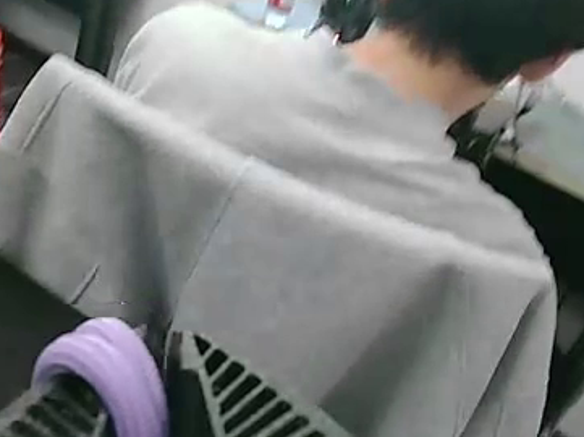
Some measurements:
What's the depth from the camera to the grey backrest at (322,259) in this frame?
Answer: 24.5 inches
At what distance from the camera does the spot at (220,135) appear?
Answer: 26.0 inches
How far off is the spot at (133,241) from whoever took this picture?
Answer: 27.1 inches
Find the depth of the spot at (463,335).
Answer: 24.3 inches
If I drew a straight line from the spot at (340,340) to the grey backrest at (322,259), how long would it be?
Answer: 2.9 inches
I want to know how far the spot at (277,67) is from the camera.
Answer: 27.3 inches
